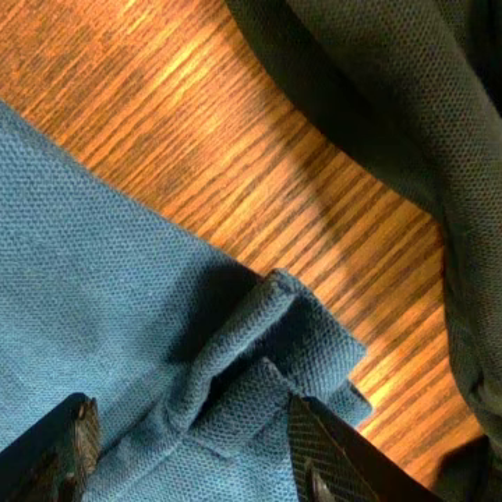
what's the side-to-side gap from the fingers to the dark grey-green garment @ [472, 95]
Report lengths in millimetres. right: 54 millimetres
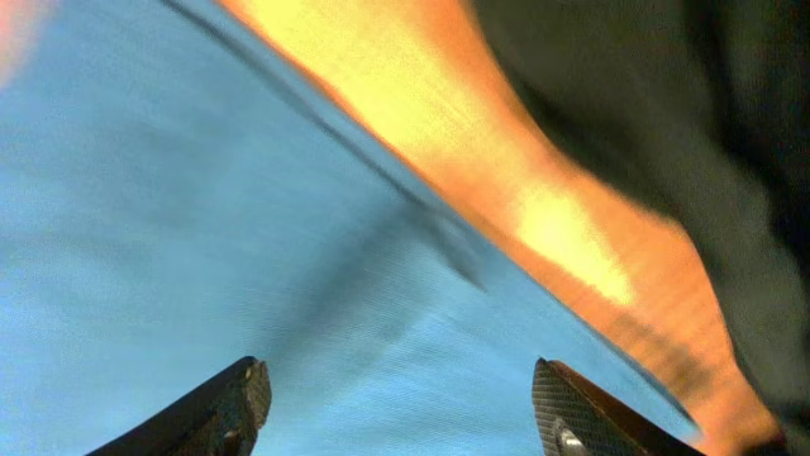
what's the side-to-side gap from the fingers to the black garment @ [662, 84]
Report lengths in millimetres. right: 90 millimetres
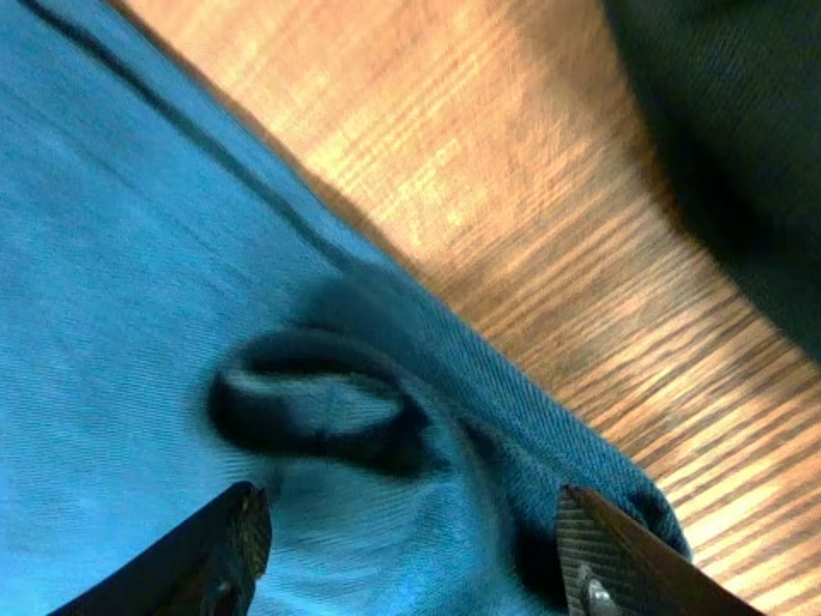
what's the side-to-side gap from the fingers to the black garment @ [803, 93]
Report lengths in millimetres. right: 56 millimetres
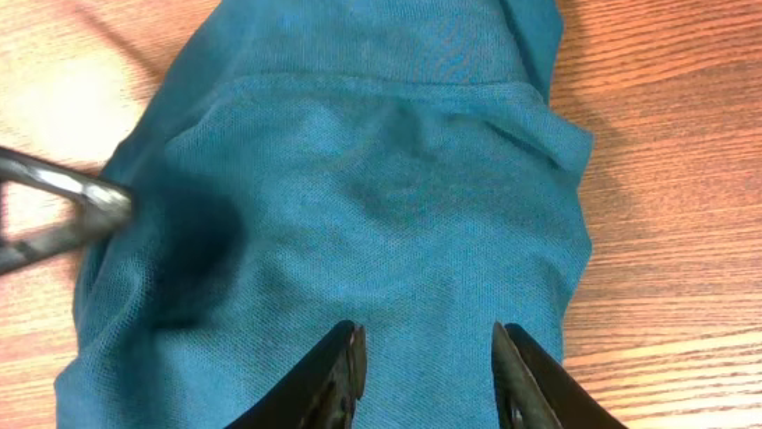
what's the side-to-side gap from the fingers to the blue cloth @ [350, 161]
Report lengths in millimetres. left: 37 millimetres
